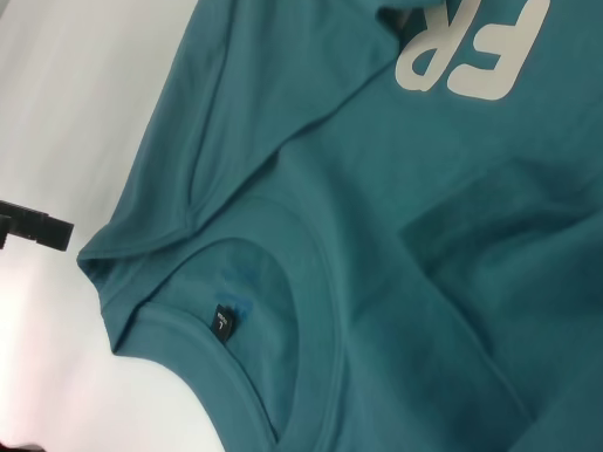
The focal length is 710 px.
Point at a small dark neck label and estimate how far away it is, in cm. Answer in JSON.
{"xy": [225, 319], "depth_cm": 35.7}
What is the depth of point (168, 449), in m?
0.358
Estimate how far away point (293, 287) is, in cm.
33.1
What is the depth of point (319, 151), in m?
0.346
